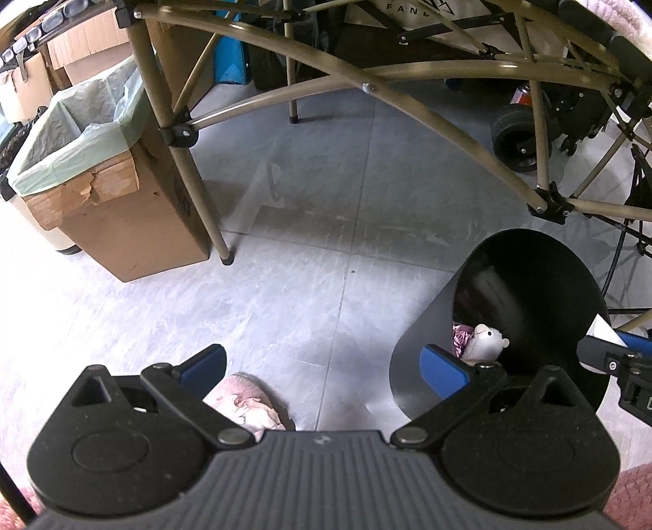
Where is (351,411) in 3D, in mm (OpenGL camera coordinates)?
(43, -221, -445)

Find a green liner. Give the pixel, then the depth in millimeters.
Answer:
(87,156), 251 millimeters

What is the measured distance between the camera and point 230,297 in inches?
20.65

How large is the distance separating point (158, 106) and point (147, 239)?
0.26 meters

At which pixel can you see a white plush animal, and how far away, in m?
[487,340], 0.414 m

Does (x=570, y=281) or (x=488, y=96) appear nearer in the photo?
(x=570, y=281)

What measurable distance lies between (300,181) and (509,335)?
1.664 feet

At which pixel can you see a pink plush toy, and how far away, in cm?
(249, 400), 38.4 cm

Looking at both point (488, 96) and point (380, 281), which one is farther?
point (488, 96)

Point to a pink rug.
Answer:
[627,501]

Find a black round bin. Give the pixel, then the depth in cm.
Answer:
(529, 293), 34.5 cm

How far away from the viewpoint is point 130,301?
513 mm

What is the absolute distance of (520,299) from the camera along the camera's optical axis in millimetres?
365

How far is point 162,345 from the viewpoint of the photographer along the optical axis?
18.96 inches

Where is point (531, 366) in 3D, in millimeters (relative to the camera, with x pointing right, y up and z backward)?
(305, -139, -357)

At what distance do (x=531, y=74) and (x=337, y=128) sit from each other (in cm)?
63.0

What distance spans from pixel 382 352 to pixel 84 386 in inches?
18.23

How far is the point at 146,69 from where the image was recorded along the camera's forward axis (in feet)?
0.64

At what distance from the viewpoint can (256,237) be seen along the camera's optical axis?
1.892 feet

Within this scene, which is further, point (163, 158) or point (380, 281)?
point (380, 281)

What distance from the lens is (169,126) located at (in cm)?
26.3

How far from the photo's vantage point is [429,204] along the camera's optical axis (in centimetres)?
61.6
